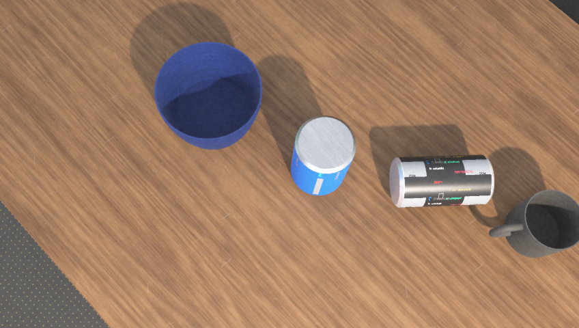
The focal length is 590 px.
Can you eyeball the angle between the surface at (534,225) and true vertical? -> ~90 deg
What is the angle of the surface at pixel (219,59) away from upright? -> ~10 deg
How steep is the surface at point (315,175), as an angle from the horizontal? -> ~90 deg
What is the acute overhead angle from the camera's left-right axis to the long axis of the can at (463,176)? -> ~3 deg
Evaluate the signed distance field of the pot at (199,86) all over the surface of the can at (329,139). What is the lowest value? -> ~0.061 meters
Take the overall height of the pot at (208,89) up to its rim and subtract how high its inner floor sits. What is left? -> ~0.075 meters
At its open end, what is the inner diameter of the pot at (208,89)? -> ~0.132 meters
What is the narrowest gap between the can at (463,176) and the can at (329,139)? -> ~0.059 meters
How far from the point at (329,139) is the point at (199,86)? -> ~0.232 meters
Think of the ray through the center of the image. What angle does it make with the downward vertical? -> ~18 deg
